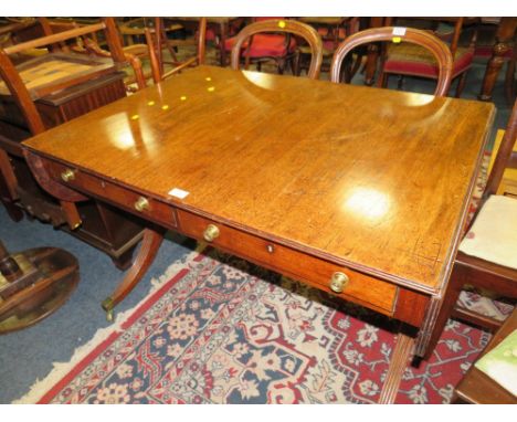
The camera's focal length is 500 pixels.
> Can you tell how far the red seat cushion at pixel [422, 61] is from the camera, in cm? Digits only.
244.7
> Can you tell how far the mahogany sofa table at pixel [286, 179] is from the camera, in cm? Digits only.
107.9
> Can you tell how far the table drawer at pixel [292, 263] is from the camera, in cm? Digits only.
99.4
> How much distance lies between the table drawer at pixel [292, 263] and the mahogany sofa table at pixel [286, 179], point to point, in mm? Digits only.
194
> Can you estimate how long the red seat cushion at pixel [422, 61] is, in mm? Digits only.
429
